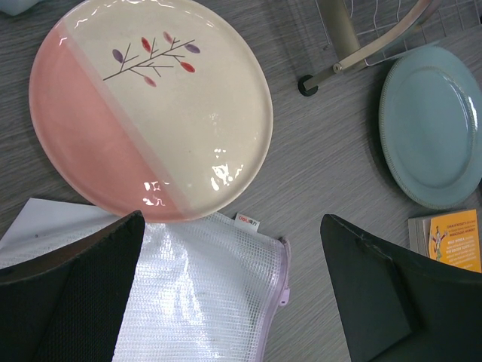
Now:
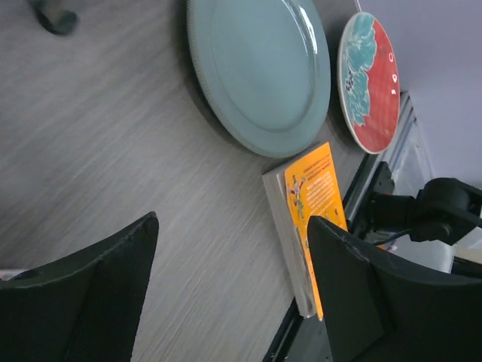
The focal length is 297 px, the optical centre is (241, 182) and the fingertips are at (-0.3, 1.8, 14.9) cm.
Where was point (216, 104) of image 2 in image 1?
[388, 153]
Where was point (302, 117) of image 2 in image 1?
[453, 181]
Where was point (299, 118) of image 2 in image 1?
[450, 181]
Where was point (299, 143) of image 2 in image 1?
[447, 201]
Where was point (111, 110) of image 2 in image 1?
[320, 143]
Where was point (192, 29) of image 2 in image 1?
[383, 99]
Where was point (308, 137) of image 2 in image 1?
[456, 199]
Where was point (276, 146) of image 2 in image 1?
[426, 197]
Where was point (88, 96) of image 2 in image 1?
[311, 132]
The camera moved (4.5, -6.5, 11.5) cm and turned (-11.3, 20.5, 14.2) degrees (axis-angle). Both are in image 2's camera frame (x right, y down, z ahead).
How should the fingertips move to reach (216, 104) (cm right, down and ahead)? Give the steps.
Same point in image 1: (388, 153)
Lens distortion: small
Without the rotation = (388, 153) rotated by (11.3, -20.5, -14.2) degrees = (258, 77)
Parallax in x = 258 - 216 = 42 px
Pixels from centre = 258 - 241 = 17 px
Depth = (focal length · move right - pixels from centre · move ahead) / parallax = (297 · 4.5 - 17 · 11.5) / 42 = (1336.5 - 195.5) / 42 = 1141 / 42 = 27.2 cm
Right of the camera = (x - centre x) · depth / focal length = (216 - 241) · 27.2 / 297 = -2.3 cm
Down from the camera = (y - centre y) · depth / focal length = (104 - 182) · 27.2 / 297 = -7.1 cm
From the fingertips = (right, down, depth) - fingertips = (-2.3, -7.1, 27.2) - (-0.3, 1.8, 14.9) = (-2.0, -8.9, 12.3) cm
Between the fingers? no
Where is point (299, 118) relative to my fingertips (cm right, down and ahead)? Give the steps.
Same point in image 1: (450, 181)
Lens distortion: small
Without the rotation = (450, 181) rotated by (11.3, -20.5, -14.2) degrees = (311, 93)
Parallax in y = 93 - 118 = -25 px
Pixels from centre = 93 - 182 = -89 px
Depth = (focal length · move down - pixels from centre · move ahead) / parallax = (297 · (-6.5) - (-89) · 11.5) / (-25) = (-1930.5 - (-1023.5)) / (-25) = -907 / (-25) = 36.3 cm
Right of the camera = (x - centre x) · depth / focal length = (299 - 241) · 36.3 / 297 = 7.1 cm
Down from the camera = (y - centre y) · depth / focal length = (118 - 182) · 36.3 / 297 = -7.8 cm
From the fingertips = (right, down, depth) - fingertips = (7.1, -7.8, 36.3) - (-0.3, 1.8, 14.9) = (7.4, -9.6, 21.4) cm
Between the fingers? no
